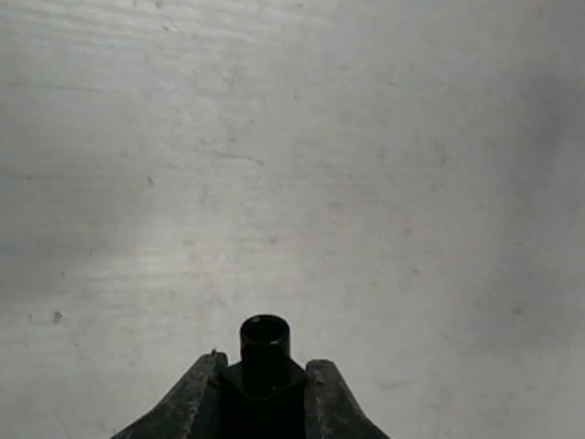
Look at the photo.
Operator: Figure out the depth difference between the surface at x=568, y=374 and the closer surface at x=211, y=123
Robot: 9.7cm
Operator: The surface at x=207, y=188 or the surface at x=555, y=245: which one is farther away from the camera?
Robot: the surface at x=555, y=245
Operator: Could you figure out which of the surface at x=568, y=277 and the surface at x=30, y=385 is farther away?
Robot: the surface at x=568, y=277
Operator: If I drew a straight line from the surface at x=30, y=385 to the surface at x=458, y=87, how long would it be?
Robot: 16.1cm
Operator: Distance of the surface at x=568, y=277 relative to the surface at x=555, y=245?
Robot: 1.7cm
